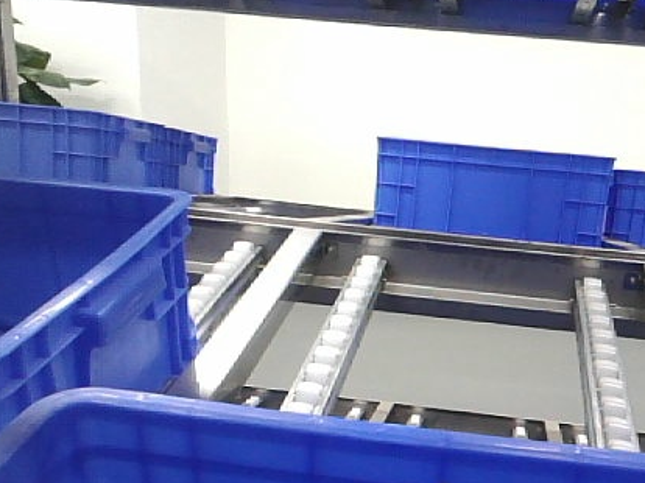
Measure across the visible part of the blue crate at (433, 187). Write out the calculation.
Actual size ≈ 37.7 cm
Opposite edges: (377, 182), (606, 202)
Size in the image = √((606 - 377)² + (202 - 182)²) = 230 px
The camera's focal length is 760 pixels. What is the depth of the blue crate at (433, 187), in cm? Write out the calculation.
Distance from the camera = focal length · actual size / size in the image = 760 · 37.7 / 230 = 124.6 cm
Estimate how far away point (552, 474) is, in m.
0.381
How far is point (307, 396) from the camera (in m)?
0.678
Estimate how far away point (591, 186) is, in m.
1.236
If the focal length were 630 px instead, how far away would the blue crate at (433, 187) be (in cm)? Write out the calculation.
Distance from the camera = focal length · actual size / size in the image = 630 · 37.7 / 230 = 103.3 cm
